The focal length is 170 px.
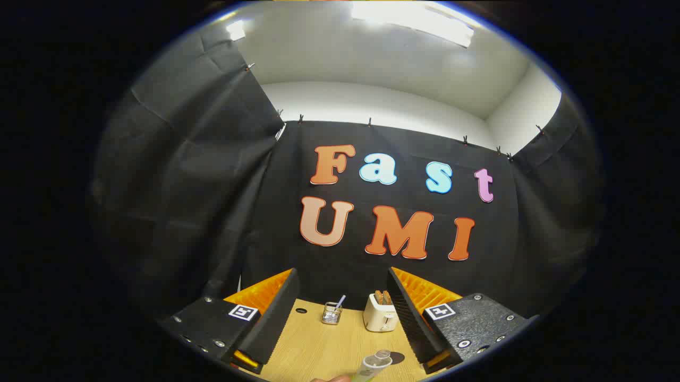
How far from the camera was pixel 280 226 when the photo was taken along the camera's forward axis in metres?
0.936

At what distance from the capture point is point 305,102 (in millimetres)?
1928

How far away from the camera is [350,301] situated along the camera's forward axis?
760 mm

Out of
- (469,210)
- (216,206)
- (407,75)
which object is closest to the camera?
(216,206)

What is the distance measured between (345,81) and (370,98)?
65.1 centimetres

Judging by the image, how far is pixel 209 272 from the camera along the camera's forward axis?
1.918 ft

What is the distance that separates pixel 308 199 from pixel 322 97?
6.088 ft

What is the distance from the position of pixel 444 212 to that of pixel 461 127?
1826 millimetres

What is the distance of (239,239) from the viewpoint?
0.794 m

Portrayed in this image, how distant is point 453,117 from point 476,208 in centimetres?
185.8

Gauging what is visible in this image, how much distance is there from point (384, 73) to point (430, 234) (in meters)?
2.441

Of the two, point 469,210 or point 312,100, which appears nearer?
point 469,210

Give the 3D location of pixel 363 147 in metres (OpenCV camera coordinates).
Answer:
(0.121, -0.378, 1.092)

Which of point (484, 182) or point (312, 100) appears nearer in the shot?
point (484, 182)

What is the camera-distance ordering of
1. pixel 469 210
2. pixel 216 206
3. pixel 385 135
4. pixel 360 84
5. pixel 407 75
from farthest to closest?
1. pixel 360 84
2. pixel 407 75
3. pixel 385 135
4. pixel 469 210
5. pixel 216 206

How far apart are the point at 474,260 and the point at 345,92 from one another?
2.578 m

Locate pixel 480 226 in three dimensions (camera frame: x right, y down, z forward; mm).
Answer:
(849, 207, 835)

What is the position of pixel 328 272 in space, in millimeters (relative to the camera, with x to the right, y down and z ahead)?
(-86, 444, 827)

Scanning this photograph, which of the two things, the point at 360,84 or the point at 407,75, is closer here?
the point at 407,75

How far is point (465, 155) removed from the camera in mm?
1031

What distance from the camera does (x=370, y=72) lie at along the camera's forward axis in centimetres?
183.1

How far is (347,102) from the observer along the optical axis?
1916 mm

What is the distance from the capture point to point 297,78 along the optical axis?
2097 millimetres
